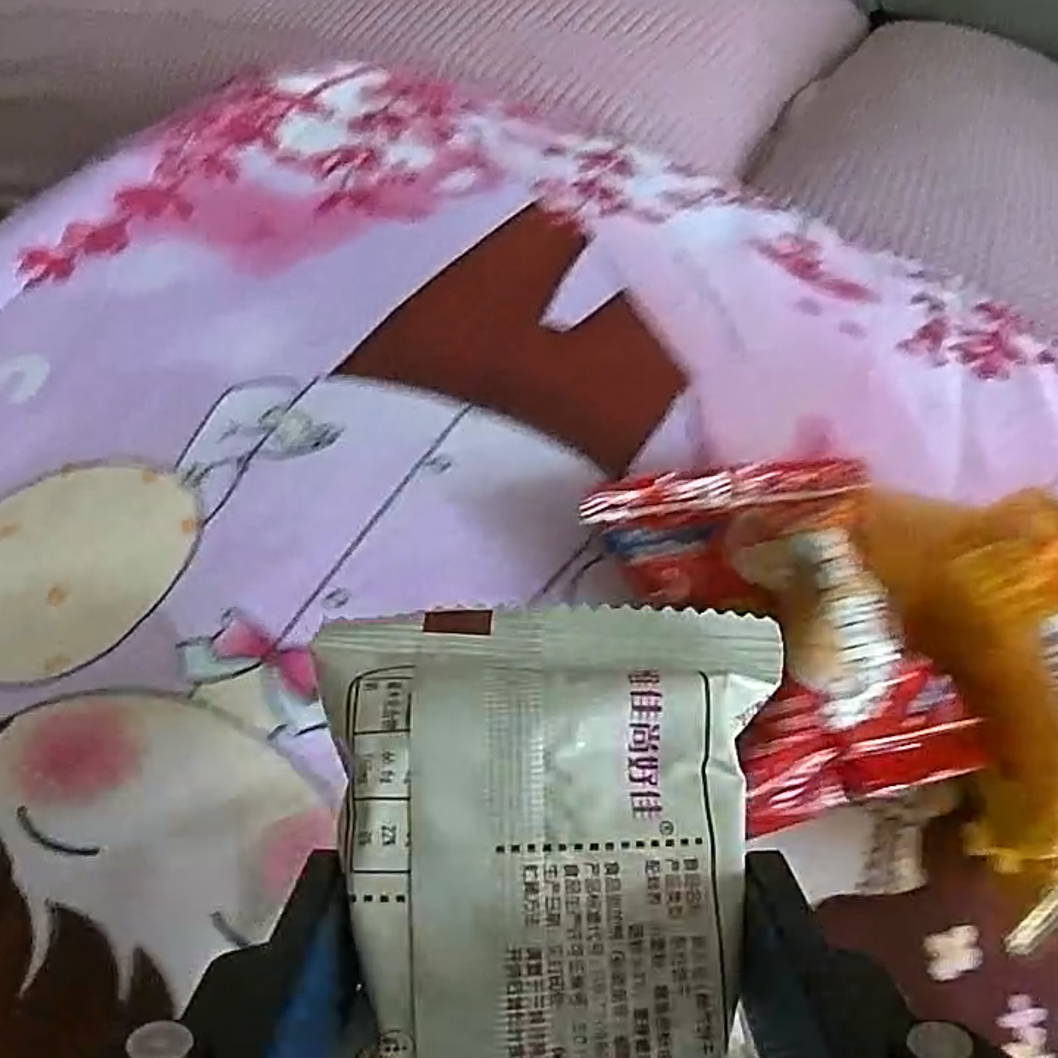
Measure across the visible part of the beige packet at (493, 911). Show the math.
Real span ≈ 4.8 cm
Edge pixels: (353, 914), (743, 907)
Span in pixels = sqrt((743 - 353)^2 + (914 - 907)^2) = 390 px
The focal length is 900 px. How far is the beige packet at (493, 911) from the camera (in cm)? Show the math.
Distance from the camera = focal length * real span / span in pixels = 900 * 4.8 / 390 = 11.1 cm
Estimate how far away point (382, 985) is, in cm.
10.0
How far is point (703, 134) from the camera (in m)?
0.41
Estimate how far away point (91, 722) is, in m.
0.17
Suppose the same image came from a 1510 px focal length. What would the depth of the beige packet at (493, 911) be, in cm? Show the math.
Distance from the camera = focal length * real span / span in pixels = 1510 * 4.8 / 390 = 18.6 cm
